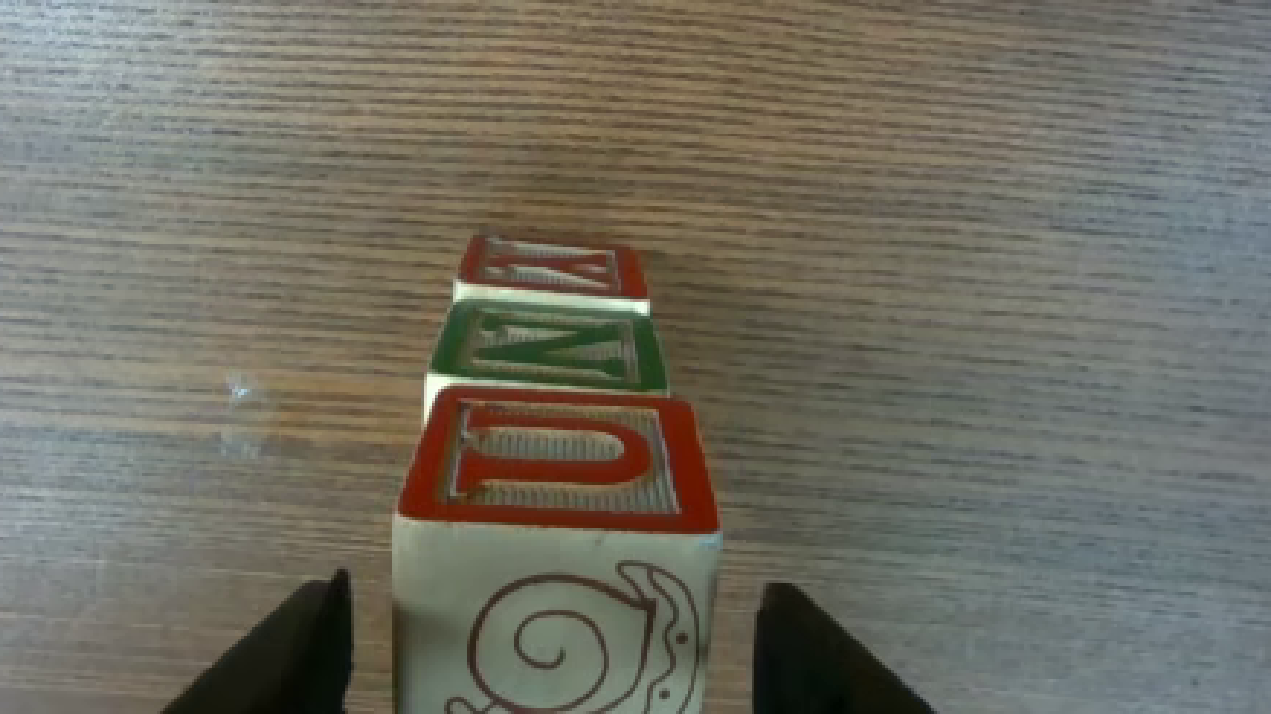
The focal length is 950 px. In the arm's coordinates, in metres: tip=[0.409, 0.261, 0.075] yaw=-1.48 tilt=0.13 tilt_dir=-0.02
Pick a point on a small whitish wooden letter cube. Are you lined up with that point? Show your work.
Small whitish wooden letter cube: at (555, 526)
Spot straight below the gripper: (549, 627)
Offset right in the image ≈ 0.001 m
Offset up in the image ≈ 0.015 m
Image right, in the arm's axes = (cos(yaw), sin(yaw)) = (cos(-1.48), sin(-1.48)) = (0.091, -0.996)
Image up, in the arm's axes = (-sin(yaw), cos(yaw)) = (0.996, 0.091)
Move = offset right × image right + offset up × image up = 0.001 × (0.091, -0.996) + 0.015 × (0.996, 0.091) = (0.015, 0.000) m
Goal = tip + move = (0.409, 0.261) + (0.015, 0.000) = (0.424, 0.261) m
Distance to move = √(0.015² + 0.000²) = 0.015 m
Lined up (within 0.02 m)? 0.015 < 0.02, so yes
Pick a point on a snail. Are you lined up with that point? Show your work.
Snail: at (555, 619)
Spot straight below the gripper: (549, 627)
Offset right in the image ≈ 0.001 m
Offset up in the image ≈ 0.006 m
Image right, in the arm's axes = (cos(yaw), sin(yaw)) = (cos(-1.48), sin(-1.48)) = (0.091, -0.996)
Image up, in the arm's axes = (-sin(yaw), cos(yaw)) = (0.996, 0.091)
Move = offset right × image right + offset up × image up = 0.001 × (0.091, -0.996) + 0.006 × (0.996, 0.091) = (0.006, 0.000) m
Goal = tip + move = (0.409, 0.261) + (0.006, 0.000) = (0.415, 0.261) m
Distance to move = √(0.006² + 0.000²) = 0.006 m
Lined up (within 0.02 m)? 0.006 < 0.02, so yes
